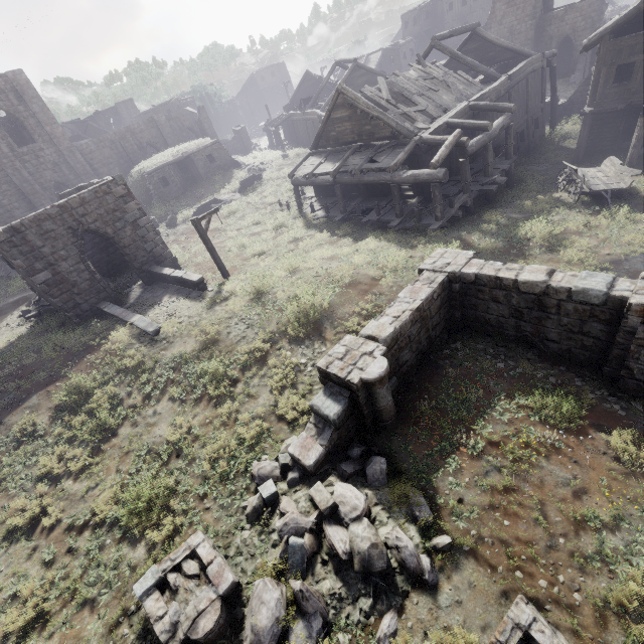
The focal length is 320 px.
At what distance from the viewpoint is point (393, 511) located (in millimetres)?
6496

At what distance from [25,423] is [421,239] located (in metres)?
16.8

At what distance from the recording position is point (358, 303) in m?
12.3

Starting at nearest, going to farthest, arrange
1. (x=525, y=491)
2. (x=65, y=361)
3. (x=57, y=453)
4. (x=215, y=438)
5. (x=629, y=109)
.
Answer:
(x=525, y=491)
(x=215, y=438)
(x=57, y=453)
(x=65, y=361)
(x=629, y=109)

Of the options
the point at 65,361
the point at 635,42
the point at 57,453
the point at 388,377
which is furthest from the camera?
the point at 635,42

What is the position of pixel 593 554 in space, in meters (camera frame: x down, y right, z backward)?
(3.99, 4.65, -5.52)

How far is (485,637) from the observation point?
501 centimetres

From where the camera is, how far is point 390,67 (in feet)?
149

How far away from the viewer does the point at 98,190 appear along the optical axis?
15.5m

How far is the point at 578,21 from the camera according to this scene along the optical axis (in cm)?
3341

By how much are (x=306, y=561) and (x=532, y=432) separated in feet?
18.5

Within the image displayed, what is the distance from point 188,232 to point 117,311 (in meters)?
12.0

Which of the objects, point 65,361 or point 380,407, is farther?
point 65,361

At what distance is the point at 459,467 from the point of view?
7051 millimetres

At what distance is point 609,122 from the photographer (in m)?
19.7

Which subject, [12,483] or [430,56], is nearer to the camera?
[12,483]

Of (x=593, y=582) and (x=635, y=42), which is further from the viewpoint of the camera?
(x=635, y=42)

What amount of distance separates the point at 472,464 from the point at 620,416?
3596 millimetres

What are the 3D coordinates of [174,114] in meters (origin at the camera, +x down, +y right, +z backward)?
(-31.16, -22.10, -48.28)

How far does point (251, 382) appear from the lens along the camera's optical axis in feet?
34.4

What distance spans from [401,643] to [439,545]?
156 cm

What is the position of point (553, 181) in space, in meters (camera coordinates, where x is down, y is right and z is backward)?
(-8.21, 13.57, -18.84)

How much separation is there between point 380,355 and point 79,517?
8.46m
